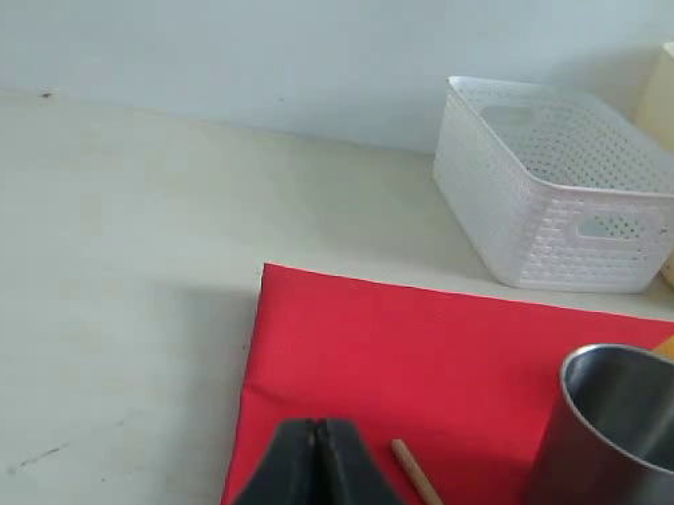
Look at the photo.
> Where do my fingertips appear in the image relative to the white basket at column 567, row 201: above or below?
below
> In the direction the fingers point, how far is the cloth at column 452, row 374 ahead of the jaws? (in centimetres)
24.6 cm
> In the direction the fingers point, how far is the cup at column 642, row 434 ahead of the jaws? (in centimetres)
17.5 cm
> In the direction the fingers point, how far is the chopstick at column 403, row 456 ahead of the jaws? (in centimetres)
18.4 cm
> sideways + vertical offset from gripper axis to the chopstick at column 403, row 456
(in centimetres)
right: 4.4 cm and down: 12.4 cm
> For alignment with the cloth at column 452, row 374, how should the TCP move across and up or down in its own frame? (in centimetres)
right: 8.0 cm and down: 11.0 cm
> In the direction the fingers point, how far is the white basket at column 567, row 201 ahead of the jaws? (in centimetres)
33.4 cm
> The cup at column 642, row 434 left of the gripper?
no
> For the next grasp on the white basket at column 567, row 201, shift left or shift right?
right
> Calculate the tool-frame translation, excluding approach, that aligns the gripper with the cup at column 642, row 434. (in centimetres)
right: 15.6 cm and down: 10.5 cm
